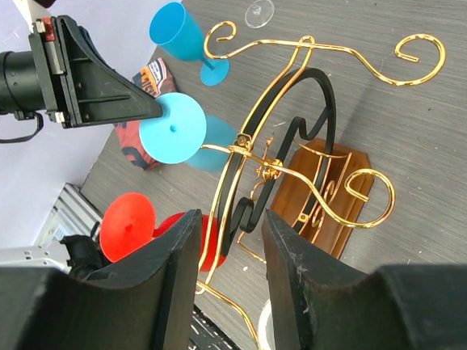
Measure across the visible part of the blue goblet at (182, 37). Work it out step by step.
Actual size ≈ 18.2 cm
Edges: (157, 12), (224, 79)
Size in the image = √((224 - 157)² + (79 - 12)²) = 95 px
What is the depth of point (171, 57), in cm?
77.4
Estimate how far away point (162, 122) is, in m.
0.341
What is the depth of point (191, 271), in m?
0.113
